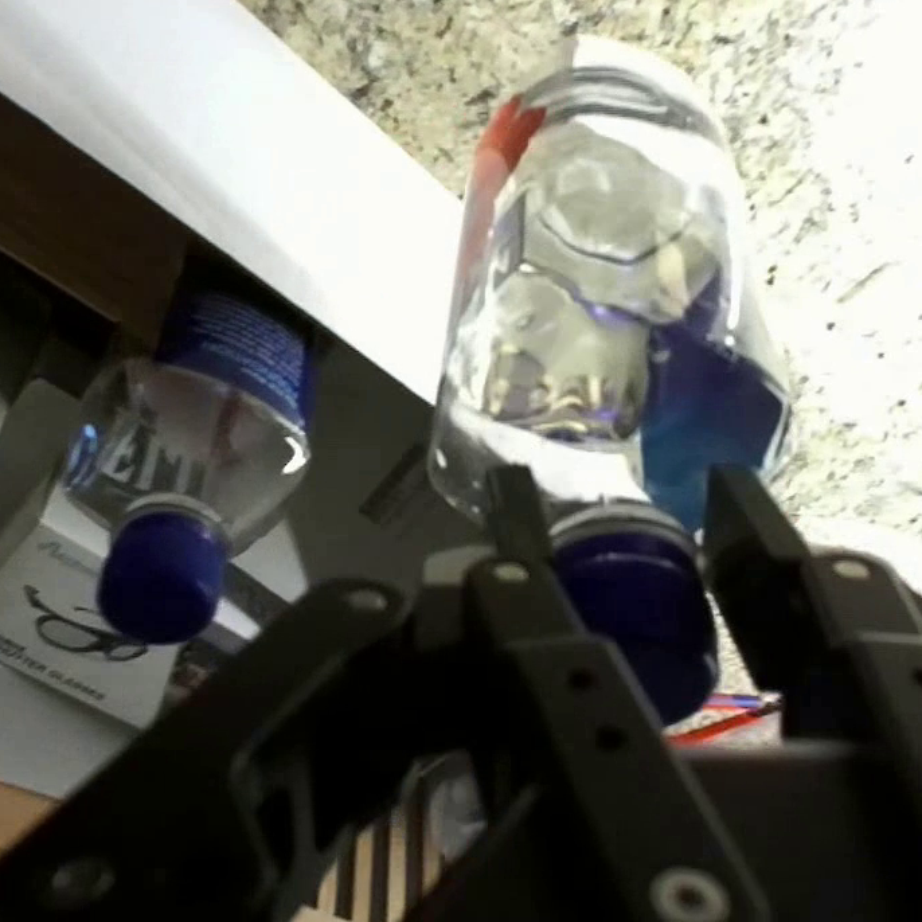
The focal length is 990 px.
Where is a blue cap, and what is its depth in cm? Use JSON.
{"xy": [160, 577], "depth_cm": 24.5}
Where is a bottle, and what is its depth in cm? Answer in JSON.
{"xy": [184, 469], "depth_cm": 27.0}
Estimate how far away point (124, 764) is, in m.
0.09
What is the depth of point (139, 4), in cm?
37.5
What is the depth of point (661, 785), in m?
0.08
